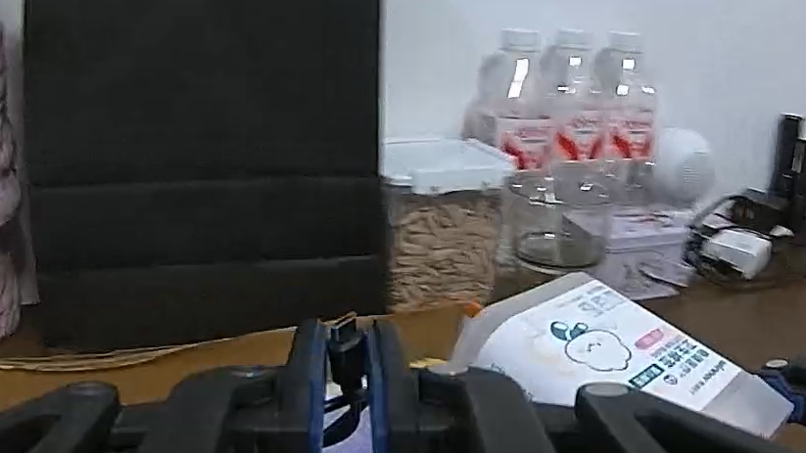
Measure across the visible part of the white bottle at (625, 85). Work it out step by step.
Real size ~ 12.8 cm
Opposite edges: (617, 31), (638, 161)
Size in the image = sqrt((638 - 617)**2 + (161 - 31)**2) = 132 px
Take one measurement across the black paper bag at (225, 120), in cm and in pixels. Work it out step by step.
Real size ~ 25.0 cm
Opposite edges: (24, 123), (379, 119)
Size in the image = sqrt((379 - 24)**2 + (123 - 119)**2) = 355 px
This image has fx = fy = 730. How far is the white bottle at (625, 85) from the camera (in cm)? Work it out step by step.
Distance from the camera = focal length * real size / size in the image = 730 * 12.8 / 132 = 70.8 cm
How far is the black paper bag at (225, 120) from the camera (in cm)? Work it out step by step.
Distance from the camera = focal length * real size / size in the image = 730 * 25.0 / 355 = 51.4 cm
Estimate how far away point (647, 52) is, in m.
0.711
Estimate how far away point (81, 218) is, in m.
0.490
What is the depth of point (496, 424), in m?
0.086
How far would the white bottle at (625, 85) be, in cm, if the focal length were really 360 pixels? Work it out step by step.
Distance from the camera = focal length * real size / size in the image = 360 * 12.8 / 132 = 34.9 cm
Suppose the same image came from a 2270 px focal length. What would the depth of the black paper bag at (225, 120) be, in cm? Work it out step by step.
Distance from the camera = focal length * real size / size in the image = 2270 * 25.0 / 355 = 159.9 cm
